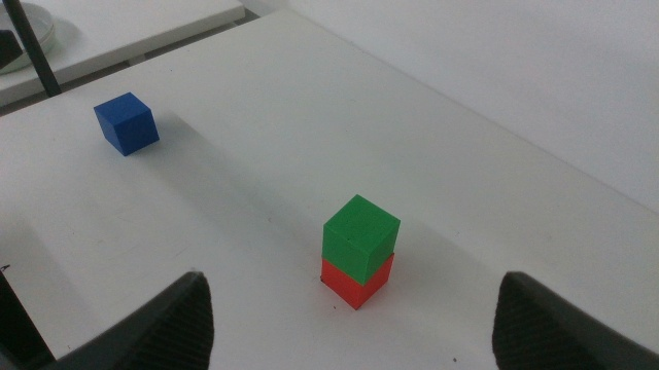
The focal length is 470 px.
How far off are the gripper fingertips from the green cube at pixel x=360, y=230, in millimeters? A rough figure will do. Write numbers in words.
two hundred ninety-four millimetres
